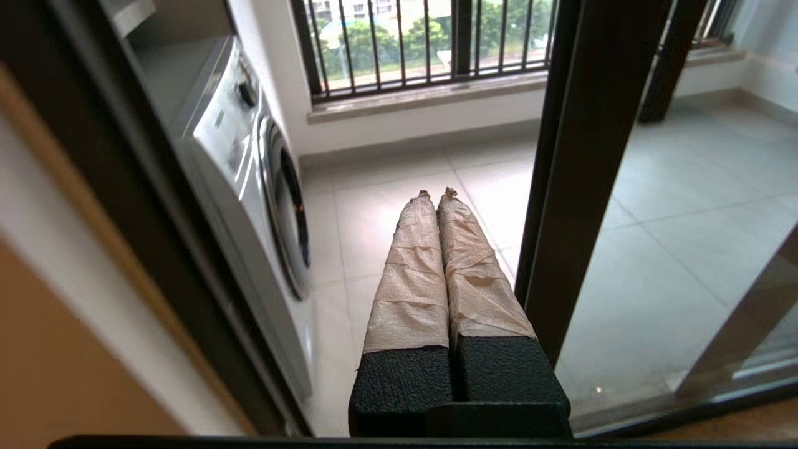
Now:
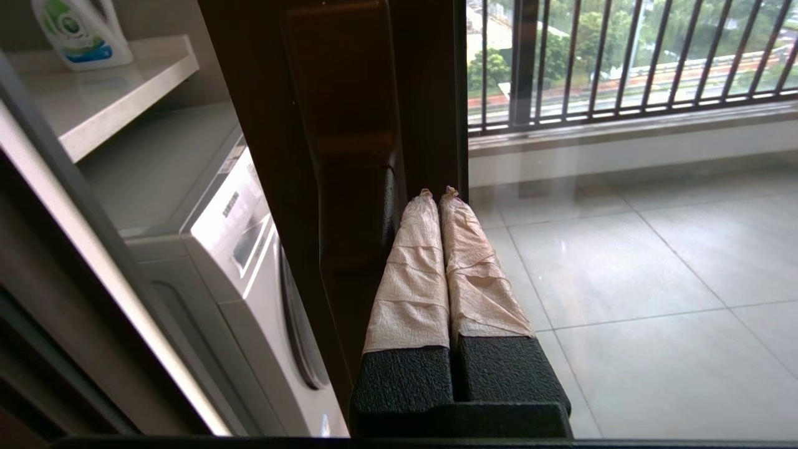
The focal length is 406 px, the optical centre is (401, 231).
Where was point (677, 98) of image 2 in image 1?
hidden
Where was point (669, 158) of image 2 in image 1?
hidden
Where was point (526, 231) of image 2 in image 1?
[471, 174]
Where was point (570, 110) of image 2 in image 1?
[505, 61]
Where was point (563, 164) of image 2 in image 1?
[501, 112]
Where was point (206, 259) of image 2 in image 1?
[208, 159]
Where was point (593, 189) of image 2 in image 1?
[529, 134]
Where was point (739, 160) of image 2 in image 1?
hidden
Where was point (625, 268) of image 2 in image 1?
hidden
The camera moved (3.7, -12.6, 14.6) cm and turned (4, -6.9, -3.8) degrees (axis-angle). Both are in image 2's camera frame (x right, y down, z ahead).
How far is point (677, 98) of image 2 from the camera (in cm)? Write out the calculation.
Same point in image 1: hidden, so can't triangulate
Estimated depth ≈ 218.3 cm
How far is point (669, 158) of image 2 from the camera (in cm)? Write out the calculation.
Same point in image 1: hidden, so can't triangulate
Estimated depth ≈ 217.8 cm
